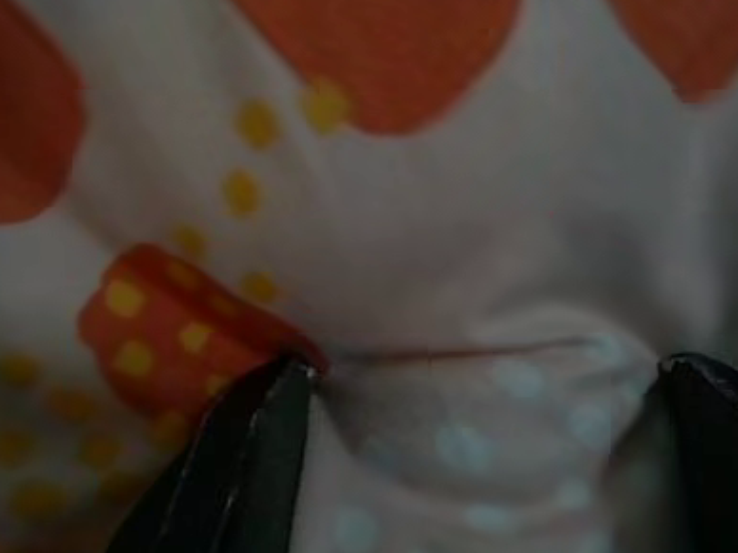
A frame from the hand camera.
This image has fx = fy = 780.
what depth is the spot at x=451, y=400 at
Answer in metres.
roughly 0.100 metres
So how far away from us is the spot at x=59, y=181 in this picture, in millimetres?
roughly 88 millimetres
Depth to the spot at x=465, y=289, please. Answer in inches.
roughly 3.7 inches
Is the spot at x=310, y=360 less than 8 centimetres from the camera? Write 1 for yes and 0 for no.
0
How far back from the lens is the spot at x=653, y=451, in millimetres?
roughly 101 millimetres
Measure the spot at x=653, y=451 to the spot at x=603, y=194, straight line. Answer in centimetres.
roughly 3.7 centimetres
